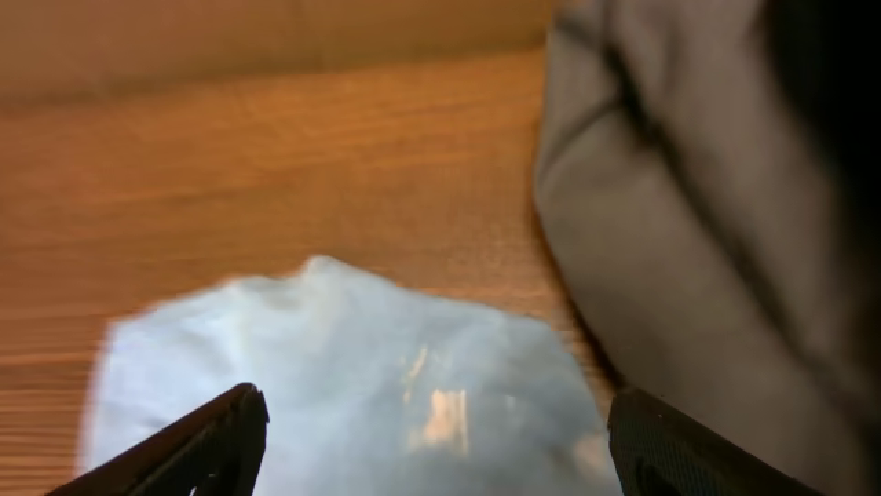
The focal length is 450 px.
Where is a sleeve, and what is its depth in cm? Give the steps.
Pixel: (344, 360)
Opposite edges: (92, 375), (584, 375)
Size in pixels = 584 − 92 = 492 px
Actual size ≈ 21.0 cm
Distance = focal length × actual size ÷ size in pixels = 450 × 21.0 ÷ 492 = 19.2 cm
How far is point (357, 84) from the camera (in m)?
0.249
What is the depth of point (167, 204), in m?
0.231
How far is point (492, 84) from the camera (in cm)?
23.7
